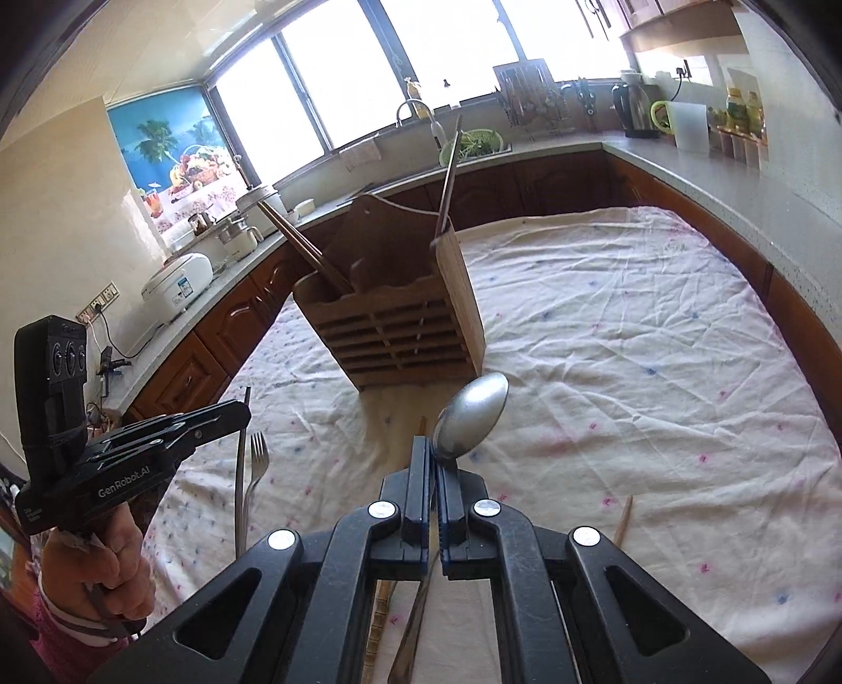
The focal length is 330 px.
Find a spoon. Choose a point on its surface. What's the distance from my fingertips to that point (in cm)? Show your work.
Where the fingertips would meet: pixel (430, 450), depth ≈ 12.9 cm
Spoon: pixel (472, 414), depth ≈ 10.3 cm
Ahead = object depth − fingertip depth = 10.3 − 12.9 = -2.6 cm
Right of the fingertips ≈ 1.3 cm
Down from the fingertips ≈ -1.9 cm
Distance = √(ahead² + right² + down²) = √((-2.6)² + 1.3² + (-1.9)²) = 3.5 cm
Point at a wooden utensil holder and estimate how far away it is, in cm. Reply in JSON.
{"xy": [413, 333], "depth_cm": 28.2}
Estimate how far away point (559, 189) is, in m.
1.026
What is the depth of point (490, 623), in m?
0.147
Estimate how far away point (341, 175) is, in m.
1.669
